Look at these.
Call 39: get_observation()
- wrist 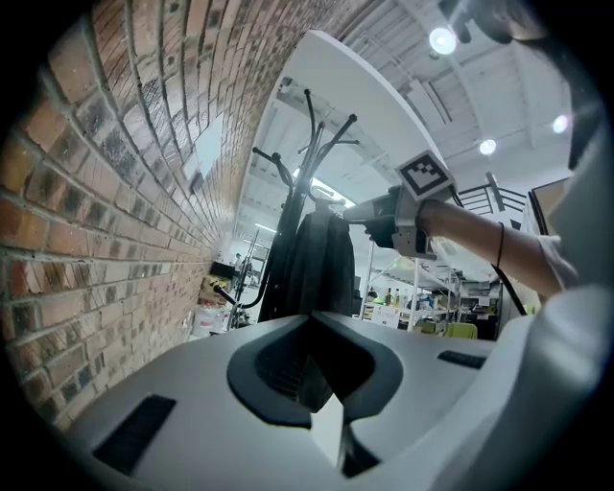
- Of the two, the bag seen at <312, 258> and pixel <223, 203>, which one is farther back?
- Pixel <223, 203>
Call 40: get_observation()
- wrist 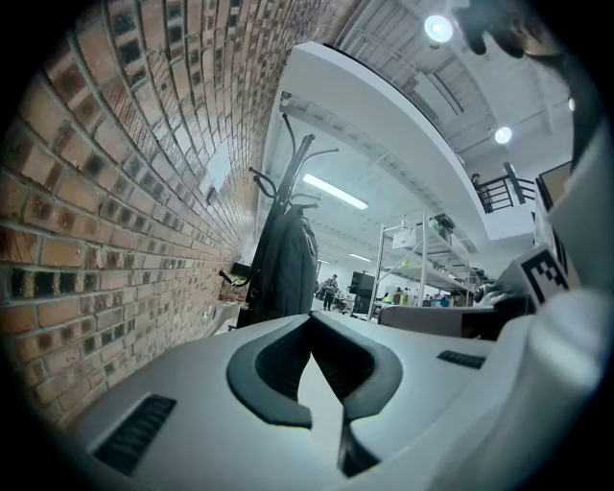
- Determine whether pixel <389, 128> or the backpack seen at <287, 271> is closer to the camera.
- The backpack seen at <287, 271>
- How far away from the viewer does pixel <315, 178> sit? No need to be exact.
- 1.9 meters
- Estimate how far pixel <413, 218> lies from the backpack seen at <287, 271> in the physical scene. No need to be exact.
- 3.3 meters
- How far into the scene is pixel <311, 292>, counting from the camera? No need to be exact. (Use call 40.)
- 0.4 meters
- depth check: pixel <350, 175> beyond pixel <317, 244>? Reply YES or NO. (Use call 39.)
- YES
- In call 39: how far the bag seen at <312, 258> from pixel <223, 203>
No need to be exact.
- 1.5 meters
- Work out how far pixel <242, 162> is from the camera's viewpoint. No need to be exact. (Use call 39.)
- 1.4 meters
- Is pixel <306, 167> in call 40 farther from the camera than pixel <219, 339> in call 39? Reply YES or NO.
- YES
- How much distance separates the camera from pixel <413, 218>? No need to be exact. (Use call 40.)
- 2.7 meters
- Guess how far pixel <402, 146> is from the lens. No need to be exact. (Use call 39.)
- 1.3 meters
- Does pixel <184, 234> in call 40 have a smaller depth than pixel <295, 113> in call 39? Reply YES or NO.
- YES
